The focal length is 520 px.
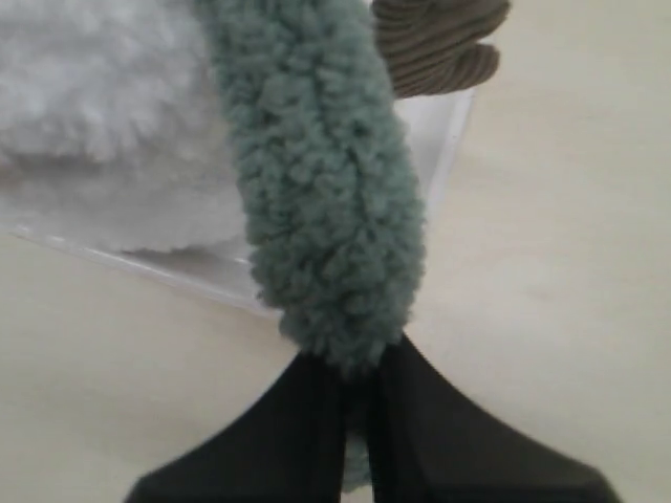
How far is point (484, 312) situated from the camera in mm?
264

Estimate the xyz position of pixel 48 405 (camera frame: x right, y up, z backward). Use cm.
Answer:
(-13.1, -8.0, -24.0)

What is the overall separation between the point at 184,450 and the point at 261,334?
6.3 cm

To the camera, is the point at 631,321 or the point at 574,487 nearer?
the point at 574,487

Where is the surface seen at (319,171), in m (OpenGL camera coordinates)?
(-0.003, 0.011, -0.094)

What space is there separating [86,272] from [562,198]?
24.0 cm

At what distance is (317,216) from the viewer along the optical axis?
94 mm

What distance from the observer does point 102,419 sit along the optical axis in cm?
24.2

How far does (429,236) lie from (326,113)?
17.9cm

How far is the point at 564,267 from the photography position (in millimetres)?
270

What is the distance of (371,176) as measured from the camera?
0.095m

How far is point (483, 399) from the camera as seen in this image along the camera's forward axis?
0.261 m

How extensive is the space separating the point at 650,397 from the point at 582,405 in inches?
1.47

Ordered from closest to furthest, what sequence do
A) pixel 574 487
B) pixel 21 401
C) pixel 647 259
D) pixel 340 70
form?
pixel 574 487
pixel 340 70
pixel 21 401
pixel 647 259

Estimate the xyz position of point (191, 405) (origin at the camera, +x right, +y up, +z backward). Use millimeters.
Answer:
(-68, -83, -246)

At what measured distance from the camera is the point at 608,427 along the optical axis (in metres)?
0.266

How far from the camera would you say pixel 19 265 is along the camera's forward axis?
24.1 cm

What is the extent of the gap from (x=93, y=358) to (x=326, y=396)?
0.656 feet

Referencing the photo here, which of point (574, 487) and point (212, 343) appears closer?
point (574, 487)

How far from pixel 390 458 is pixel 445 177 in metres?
0.211

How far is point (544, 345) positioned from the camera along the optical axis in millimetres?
266

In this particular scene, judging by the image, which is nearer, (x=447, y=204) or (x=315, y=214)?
(x=315, y=214)

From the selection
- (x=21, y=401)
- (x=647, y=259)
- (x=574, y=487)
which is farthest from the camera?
(x=647, y=259)
